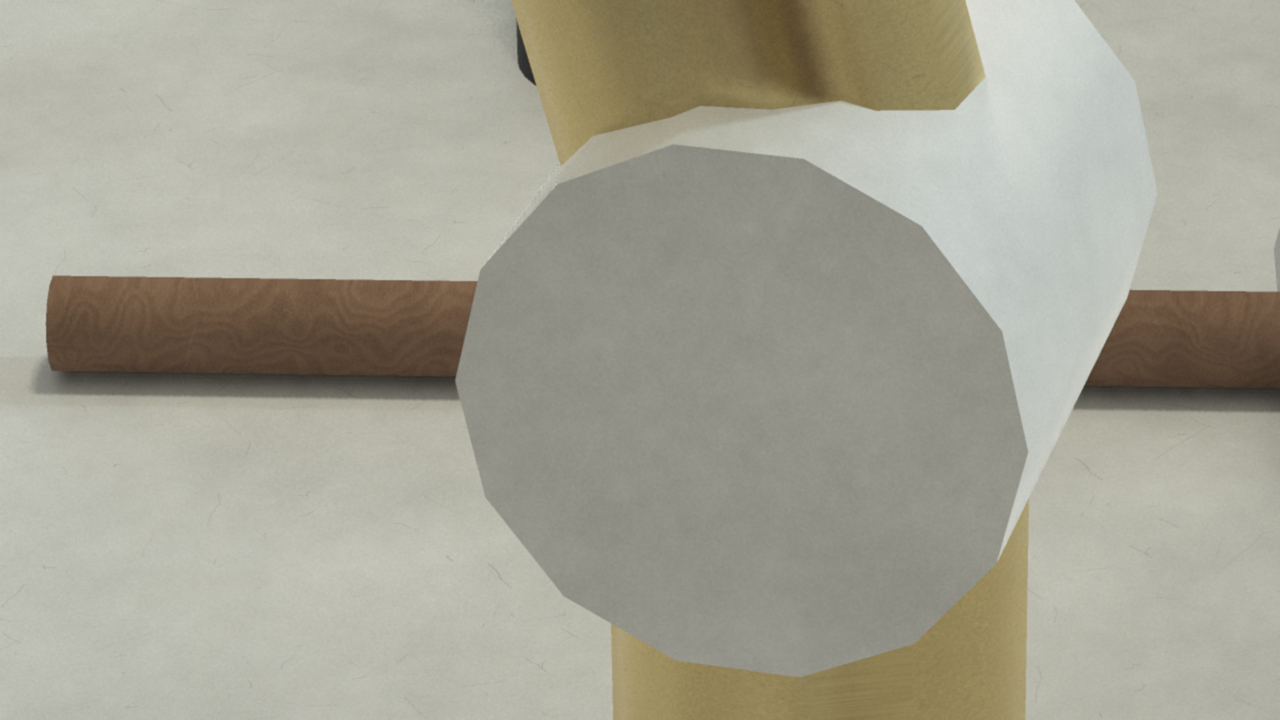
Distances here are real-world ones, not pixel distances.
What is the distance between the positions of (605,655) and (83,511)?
149 mm

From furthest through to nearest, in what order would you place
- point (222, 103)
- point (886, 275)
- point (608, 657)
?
point (222, 103) > point (608, 657) > point (886, 275)

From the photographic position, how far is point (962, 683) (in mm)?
1049

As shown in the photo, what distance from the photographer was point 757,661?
3.339 ft

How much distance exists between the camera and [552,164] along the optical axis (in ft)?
5.04

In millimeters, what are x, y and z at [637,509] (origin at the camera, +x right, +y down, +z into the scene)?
(0, 27, 1011)

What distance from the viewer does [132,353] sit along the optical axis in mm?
1408

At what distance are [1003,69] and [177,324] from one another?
420 mm

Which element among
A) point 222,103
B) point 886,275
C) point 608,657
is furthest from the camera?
point 222,103

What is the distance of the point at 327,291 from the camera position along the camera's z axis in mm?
1405

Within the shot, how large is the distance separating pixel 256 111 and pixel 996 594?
1.852 feet

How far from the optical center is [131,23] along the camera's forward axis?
163.3cm

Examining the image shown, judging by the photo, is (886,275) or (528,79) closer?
(886,275)

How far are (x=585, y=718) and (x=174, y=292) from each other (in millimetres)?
209

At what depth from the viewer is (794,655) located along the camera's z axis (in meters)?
1.01

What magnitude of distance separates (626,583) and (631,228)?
72 millimetres

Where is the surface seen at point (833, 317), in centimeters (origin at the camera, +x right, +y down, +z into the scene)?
(3.4, -0.8, 98.2)

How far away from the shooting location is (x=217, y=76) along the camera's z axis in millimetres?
1596

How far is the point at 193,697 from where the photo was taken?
4.164ft

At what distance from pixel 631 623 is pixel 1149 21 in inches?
25.03

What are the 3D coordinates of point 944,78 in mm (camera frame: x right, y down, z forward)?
(55, -51, 1007)

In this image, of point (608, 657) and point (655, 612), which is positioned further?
point (608, 657)

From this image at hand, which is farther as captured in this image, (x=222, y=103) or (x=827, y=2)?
(x=222, y=103)
